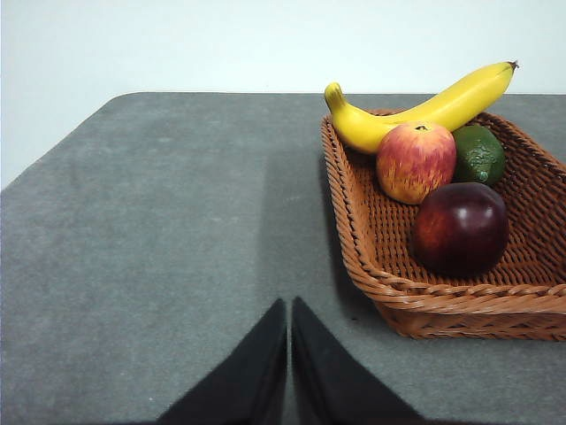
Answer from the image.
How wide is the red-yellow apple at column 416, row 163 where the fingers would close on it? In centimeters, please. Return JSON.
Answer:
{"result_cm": 6.7}
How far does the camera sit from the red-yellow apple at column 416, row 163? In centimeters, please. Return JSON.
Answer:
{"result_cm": 34.0}
